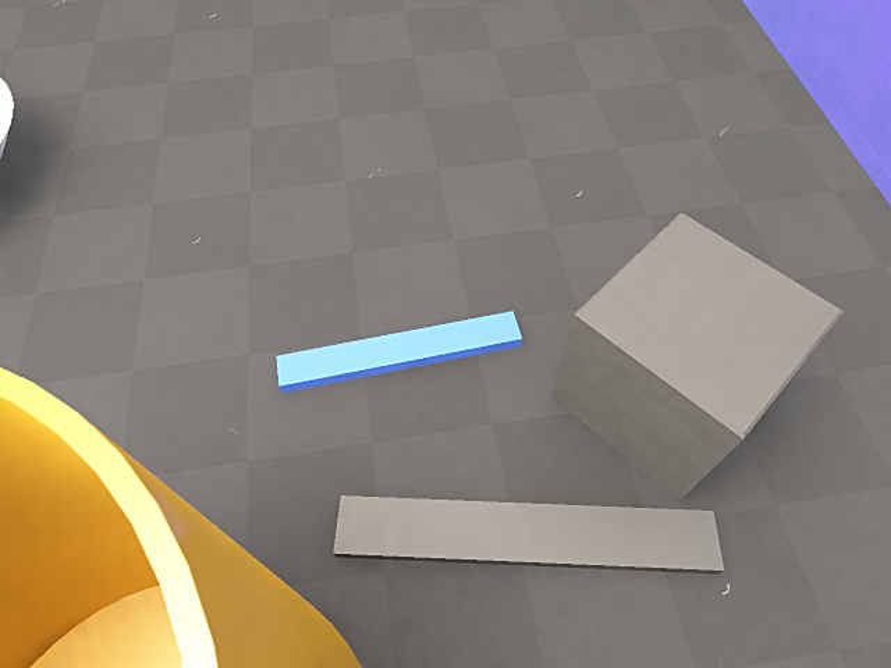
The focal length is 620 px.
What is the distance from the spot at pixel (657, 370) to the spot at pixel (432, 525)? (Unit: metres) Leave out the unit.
0.093

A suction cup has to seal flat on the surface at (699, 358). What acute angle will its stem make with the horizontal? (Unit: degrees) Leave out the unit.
90

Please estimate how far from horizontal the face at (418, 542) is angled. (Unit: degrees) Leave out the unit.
0

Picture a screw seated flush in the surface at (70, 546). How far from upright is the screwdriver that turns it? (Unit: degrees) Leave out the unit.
90

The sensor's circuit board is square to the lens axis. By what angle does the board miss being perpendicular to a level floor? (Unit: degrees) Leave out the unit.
58

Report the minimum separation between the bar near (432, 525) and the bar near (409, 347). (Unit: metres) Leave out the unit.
0.049

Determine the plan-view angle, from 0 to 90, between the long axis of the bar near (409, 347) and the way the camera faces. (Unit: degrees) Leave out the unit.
79

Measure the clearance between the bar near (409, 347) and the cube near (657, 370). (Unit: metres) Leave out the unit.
0.024

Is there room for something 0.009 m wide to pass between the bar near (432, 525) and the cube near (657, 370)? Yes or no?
No

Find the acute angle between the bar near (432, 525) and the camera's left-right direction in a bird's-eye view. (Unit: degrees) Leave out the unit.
3

